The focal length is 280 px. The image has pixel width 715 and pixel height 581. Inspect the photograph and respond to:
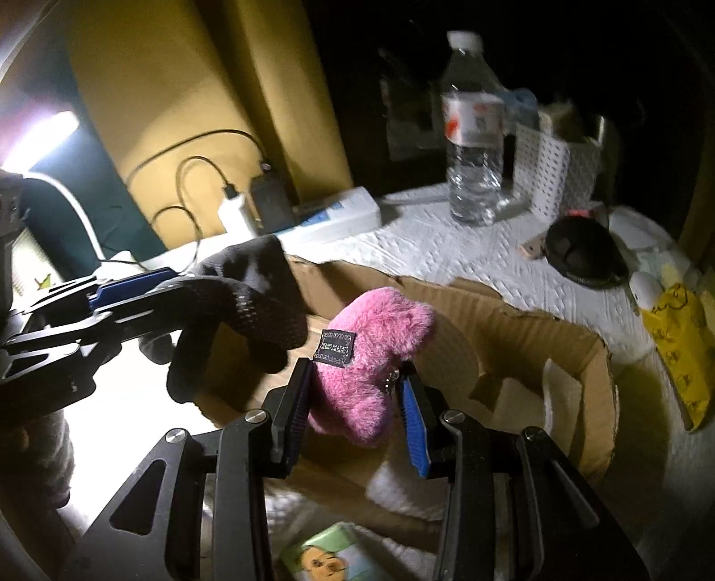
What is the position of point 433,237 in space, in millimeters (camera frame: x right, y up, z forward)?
(91, 62, 299)

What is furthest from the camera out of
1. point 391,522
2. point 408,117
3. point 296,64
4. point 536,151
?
point 408,117

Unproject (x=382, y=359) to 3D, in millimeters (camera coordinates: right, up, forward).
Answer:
(11, -26, 104)

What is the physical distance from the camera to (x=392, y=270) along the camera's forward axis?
27.3 cm

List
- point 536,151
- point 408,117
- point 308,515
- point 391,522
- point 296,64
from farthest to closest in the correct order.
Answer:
point 408,117
point 536,151
point 296,64
point 308,515
point 391,522

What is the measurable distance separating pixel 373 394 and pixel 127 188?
0.422 m

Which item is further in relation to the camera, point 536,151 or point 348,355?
point 536,151

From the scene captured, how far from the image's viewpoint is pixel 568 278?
0.215 metres

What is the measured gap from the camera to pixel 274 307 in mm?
142

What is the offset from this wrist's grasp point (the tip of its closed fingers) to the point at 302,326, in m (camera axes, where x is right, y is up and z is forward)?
(-0.030, 0.017, 0.023)

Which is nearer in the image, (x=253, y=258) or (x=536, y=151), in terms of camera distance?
(x=253, y=258)

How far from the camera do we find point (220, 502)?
43 mm

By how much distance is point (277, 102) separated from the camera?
228 mm

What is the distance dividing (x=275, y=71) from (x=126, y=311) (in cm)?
24.8

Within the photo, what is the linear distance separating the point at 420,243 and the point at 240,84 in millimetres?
269

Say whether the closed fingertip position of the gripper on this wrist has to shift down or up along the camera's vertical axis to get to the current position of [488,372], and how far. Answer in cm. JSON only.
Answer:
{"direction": "down", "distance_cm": 2.1}

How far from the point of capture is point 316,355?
0.385 ft

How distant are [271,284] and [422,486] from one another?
0.442 feet

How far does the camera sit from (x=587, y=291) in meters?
0.204

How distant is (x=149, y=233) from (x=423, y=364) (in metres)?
0.439

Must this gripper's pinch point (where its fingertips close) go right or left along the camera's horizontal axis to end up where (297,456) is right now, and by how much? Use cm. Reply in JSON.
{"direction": "left", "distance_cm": 1.9}

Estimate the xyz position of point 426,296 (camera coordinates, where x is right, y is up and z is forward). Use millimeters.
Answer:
(45, -3, 165)

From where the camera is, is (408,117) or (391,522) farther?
(408,117)

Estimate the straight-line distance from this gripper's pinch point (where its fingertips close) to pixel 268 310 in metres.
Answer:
0.054

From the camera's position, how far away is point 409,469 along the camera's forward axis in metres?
0.106

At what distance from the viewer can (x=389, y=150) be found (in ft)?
1.238
